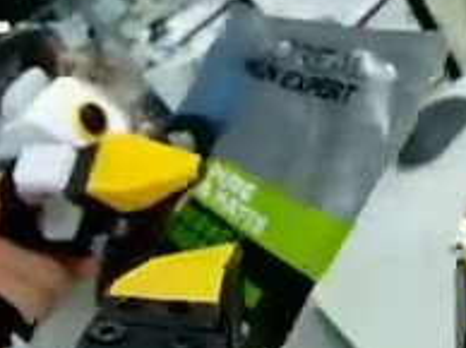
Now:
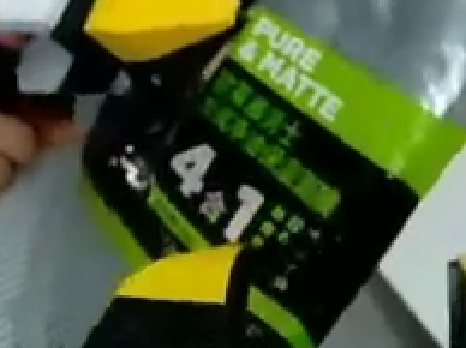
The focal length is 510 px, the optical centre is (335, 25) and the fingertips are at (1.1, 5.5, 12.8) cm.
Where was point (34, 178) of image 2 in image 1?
[66, 306]
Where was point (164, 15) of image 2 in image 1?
[145, 174]
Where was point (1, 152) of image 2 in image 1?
[41, 284]
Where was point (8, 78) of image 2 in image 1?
[35, 227]
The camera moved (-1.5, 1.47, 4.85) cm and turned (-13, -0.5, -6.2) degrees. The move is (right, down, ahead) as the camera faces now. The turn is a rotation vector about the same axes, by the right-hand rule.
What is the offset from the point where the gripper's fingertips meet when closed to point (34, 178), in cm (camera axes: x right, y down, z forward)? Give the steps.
Same point in image 1: (66, 306)
Lens distortion: too large to triangulate
Depth ~ 19.2 cm
Right of the camera ~ -13.5 cm
Down from the camera ~ 6.9 cm
Offset = (right, down, depth) - fingertips = (-13.5, 6.9, 19.2) - (1.1, 5.5, 12.8) = (-14.6, 1.4, 6.4) cm
Between the fingers? no
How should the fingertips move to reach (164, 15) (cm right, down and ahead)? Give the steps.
Same point in image 1: (145, 174)
Lens distortion: too large to triangulate
Depth ~ 14.8 cm
Right of the camera ~ -5.2 cm
Down from the camera ~ -0.3 cm
Offset = (right, down, depth) - fingertips = (-5.2, -0.3, 14.8) - (1.1, 5.5, 12.8) = (-6.3, -5.8, 2.0) cm
Between the fingers? no
